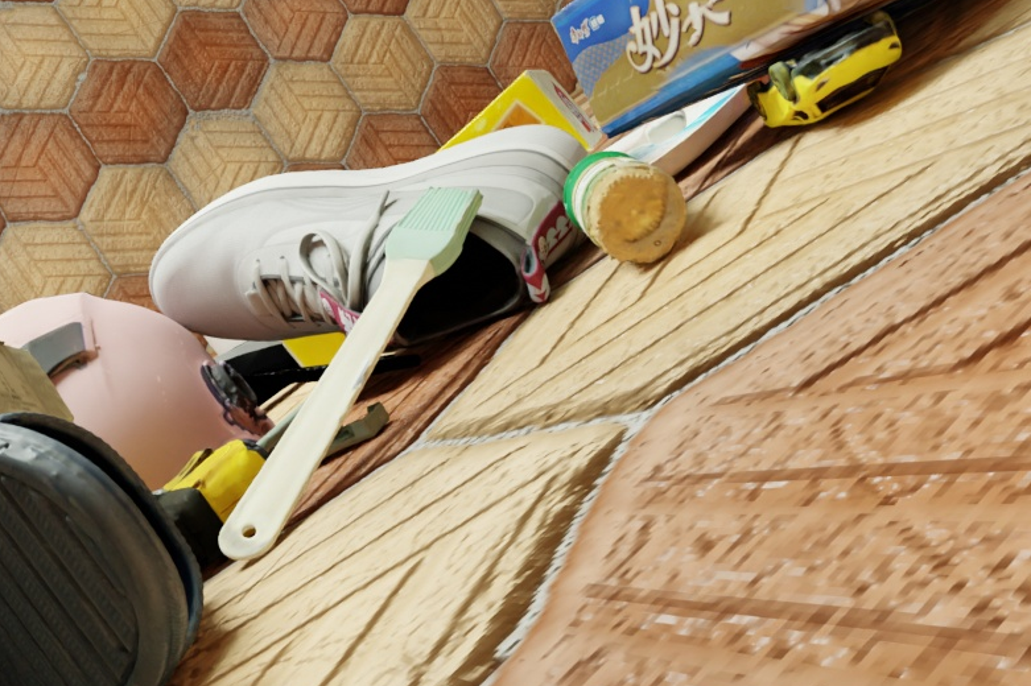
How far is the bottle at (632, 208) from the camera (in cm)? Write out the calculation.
Edges: (563, 205), (686, 205)
Physical span across the line of sight ~ 5.2 cm
Apparent span = 686 - 563 = 123 px
Focal length ~ 1210 px
Depth = focal length * physical span / apparent span = 1210 * 5.2 / 123 = 51.2 cm
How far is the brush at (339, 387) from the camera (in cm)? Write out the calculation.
Edges: (462, 188), (224, 556)
Physical span across the line of sight ~ 18.3 cm
Apparent span = sqrt((462 - 224)**2 + (556 - 188)**2) = 438 px
Depth = focal length * physical span / apparent span = 1210 * 18.3 / 438 = 50.6 cm
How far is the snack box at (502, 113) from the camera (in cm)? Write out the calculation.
Edges: (283, 344), (579, 106)
Physical span across the line of sight ~ 24.5 cm
Apparent span = sqrt((579 - 283)**2 + (344 - 106)**2) = 380 px
Depth = focal length * physical span / apparent span = 1210 * 24.5 / 380 = 78.0 cm
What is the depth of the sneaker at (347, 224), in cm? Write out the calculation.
Edges: (152, 298), (566, 215)
Physical span across the line of sight ~ 22.1 cm
Apparent span = sqrt((566 - 152)**2 + (298 - 215)**2) = 422 px
Depth = focal length * physical span / apparent span = 1210 * 22.1 / 422 = 63.4 cm
